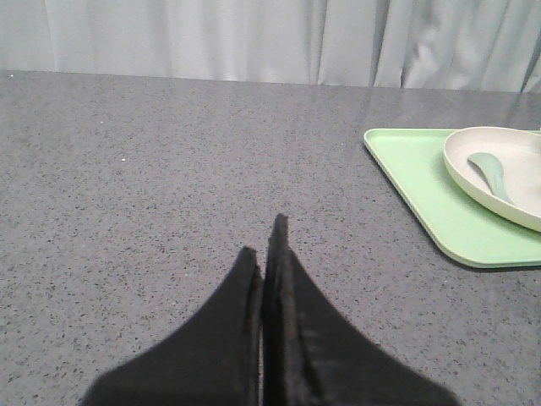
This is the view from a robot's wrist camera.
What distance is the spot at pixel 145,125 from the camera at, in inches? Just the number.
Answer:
21.6
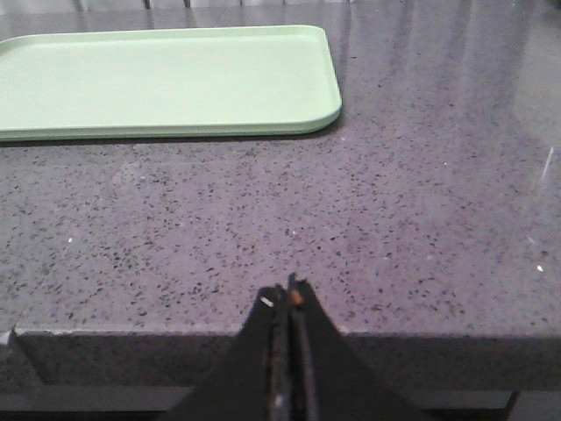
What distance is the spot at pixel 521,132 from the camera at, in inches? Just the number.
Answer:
11.7
